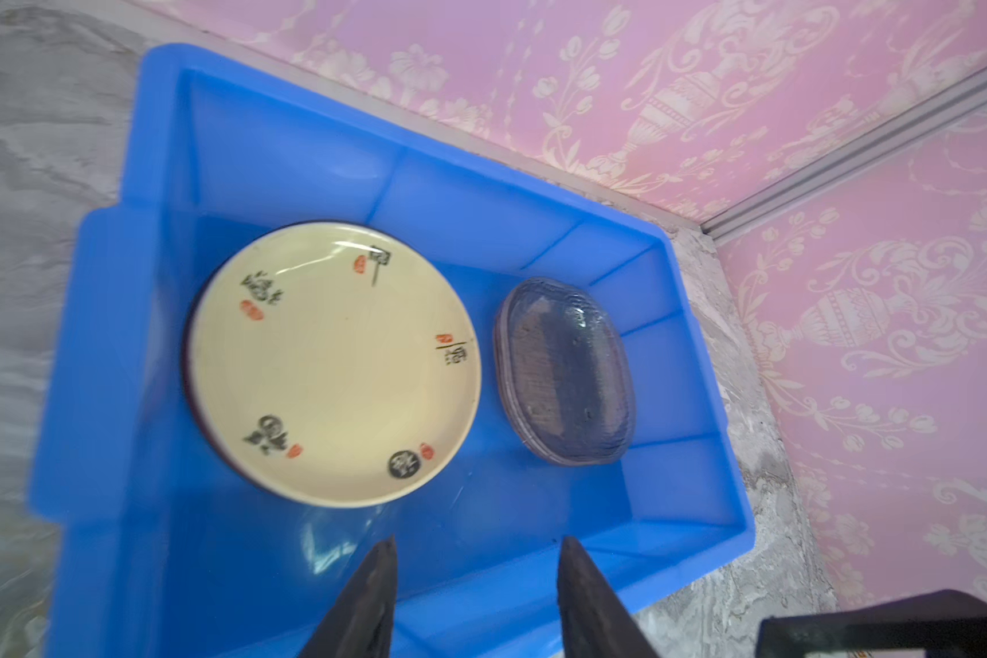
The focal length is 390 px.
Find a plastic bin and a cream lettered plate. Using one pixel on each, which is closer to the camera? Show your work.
Plastic bin: at (110, 368), depth ≈ 11.3 cm
Cream lettered plate: at (336, 363), depth ≈ 22.0 cm
Depths: 11.3 < 22.0
Closer to the camera: plastic bin
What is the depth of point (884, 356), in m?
0.536
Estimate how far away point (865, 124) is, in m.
0.517
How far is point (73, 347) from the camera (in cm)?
11.1
